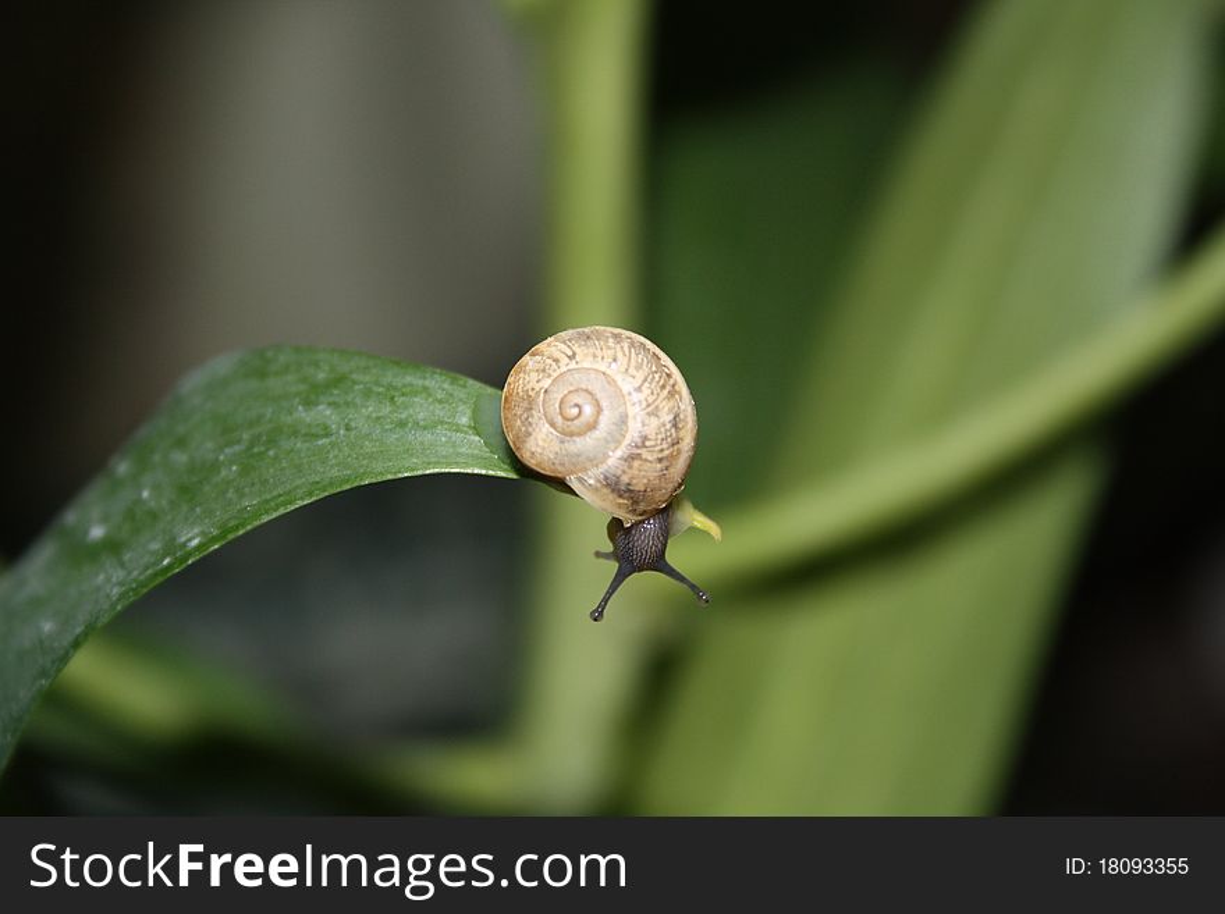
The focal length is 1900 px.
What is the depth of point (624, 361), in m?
0.138
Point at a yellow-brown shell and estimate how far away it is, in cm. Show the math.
Pixel: (603, 419)
Edges: (525, 355), (684, 483)
Size in the image = √((684 − 525)² + (483 − 355)²) = 204 px
True size ≈ 1.5 cm
Distance = focal length × true size / size in the image = 1900 × 1.5 / 204 = 14.0 cm
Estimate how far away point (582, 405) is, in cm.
13.9
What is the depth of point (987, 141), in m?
0.198
